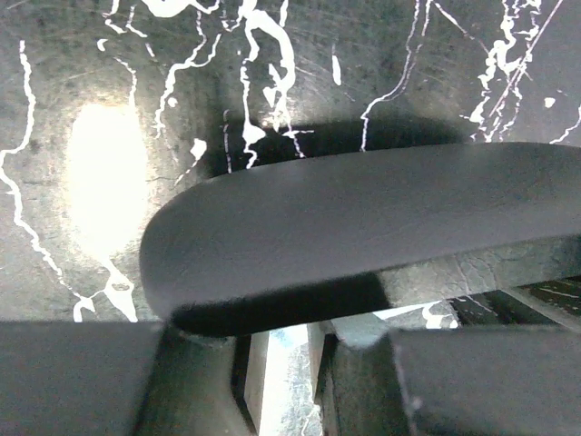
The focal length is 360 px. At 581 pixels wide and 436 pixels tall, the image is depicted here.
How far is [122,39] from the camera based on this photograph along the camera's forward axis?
115 millimetres

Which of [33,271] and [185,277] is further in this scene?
[33,271]

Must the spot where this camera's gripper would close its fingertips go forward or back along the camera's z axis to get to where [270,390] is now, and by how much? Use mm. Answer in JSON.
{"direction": "forward", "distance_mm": 33}

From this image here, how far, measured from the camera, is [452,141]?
15.4 cm

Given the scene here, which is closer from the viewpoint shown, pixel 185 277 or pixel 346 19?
pixel 185 277

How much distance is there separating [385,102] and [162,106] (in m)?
0.085

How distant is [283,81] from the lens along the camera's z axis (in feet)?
0.428

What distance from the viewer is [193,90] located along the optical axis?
4.93 inches

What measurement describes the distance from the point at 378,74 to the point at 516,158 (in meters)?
0.063

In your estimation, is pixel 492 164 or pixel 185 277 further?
pixel 492 164

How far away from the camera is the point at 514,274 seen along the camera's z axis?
3.01 inches

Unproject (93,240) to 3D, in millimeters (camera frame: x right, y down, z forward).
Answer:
(-77, 7, 136)

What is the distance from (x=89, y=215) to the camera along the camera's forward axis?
0.132 metres

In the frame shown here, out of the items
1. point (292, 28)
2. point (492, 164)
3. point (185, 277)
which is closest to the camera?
point (185, 277)

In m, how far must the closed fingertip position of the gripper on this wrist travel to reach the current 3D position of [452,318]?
0.105

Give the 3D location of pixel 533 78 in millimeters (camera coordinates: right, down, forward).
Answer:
(105, -62, 152)

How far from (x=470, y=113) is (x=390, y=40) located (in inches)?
1.93

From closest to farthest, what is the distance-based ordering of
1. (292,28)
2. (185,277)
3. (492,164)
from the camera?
(185,277) < (492,164) < (292,28)

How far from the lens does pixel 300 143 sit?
5.51 inches

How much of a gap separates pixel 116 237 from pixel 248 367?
0.088 meters

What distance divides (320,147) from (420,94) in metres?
0.047

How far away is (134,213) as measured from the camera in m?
0.136

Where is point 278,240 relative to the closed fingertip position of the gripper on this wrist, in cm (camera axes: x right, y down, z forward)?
(-0.1, -1.5, -7.6)

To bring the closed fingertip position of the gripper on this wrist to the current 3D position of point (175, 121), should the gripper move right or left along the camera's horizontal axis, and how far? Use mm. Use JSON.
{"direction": "left", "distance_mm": 40}

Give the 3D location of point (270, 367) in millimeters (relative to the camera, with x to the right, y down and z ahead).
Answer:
(-11, 73, 177)

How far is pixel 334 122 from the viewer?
14.0cm

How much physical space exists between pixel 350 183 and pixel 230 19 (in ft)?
0.244
